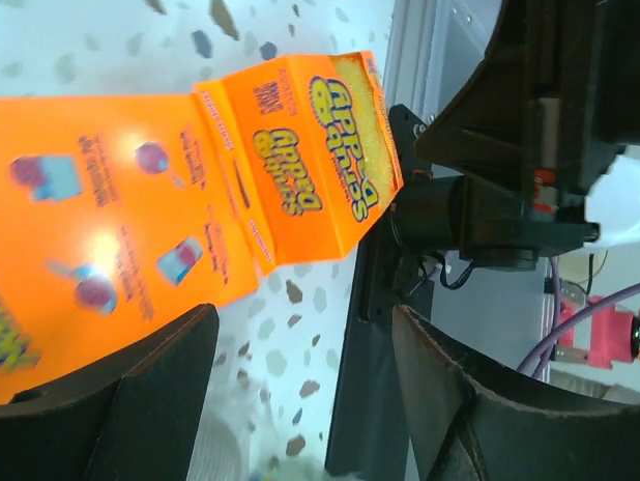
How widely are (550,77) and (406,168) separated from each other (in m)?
0.23

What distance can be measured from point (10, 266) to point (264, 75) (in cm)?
12.9

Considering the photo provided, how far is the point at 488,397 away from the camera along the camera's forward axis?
66 millimetres

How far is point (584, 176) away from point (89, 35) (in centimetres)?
22.9

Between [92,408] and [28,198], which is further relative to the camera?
[28,198]

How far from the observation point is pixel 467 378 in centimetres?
7.8

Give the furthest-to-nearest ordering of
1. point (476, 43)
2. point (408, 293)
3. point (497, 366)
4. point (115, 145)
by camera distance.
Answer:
point (476, 43), point (408, 293), point (115, 145), point (497, 366)

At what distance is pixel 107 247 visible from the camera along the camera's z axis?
162mm

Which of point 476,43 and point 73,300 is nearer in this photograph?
point 73,300

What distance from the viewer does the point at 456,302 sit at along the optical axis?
0.46m

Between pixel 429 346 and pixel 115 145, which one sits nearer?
pixel 429 346

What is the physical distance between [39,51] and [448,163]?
20.5cm

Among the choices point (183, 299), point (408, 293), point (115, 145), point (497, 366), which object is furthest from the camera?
point (408, 293)

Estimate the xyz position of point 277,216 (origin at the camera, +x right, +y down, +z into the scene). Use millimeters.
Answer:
(-23, -13, 216)

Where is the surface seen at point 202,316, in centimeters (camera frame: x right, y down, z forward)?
(-3.7, 2.4, 12.7)

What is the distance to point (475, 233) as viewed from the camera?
280 mm

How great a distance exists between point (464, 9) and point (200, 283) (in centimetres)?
46.8

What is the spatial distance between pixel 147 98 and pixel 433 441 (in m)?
0.17

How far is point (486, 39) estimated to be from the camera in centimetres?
51.4

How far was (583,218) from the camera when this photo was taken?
25.1 cm

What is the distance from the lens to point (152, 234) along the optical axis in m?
0.17

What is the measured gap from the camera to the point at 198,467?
17.6 cm

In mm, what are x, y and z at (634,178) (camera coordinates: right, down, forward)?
(196, -38, 247)
